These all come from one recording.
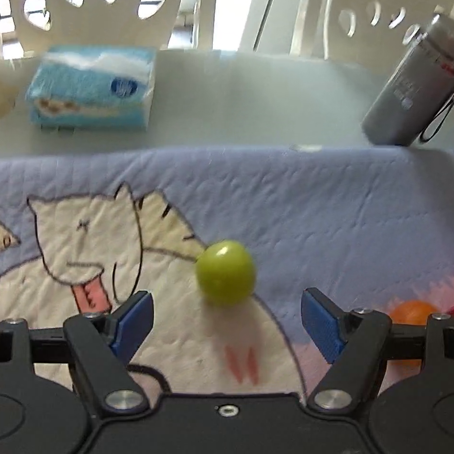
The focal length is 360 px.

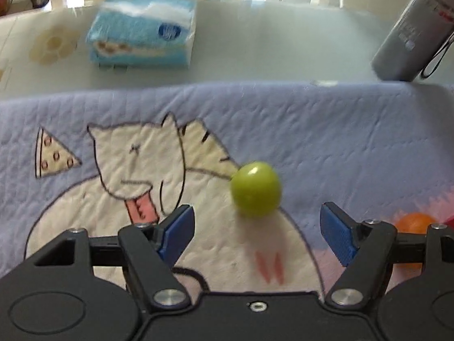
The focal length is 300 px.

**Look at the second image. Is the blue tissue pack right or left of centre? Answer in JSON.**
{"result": "left"}

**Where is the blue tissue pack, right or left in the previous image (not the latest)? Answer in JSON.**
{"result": "left"}

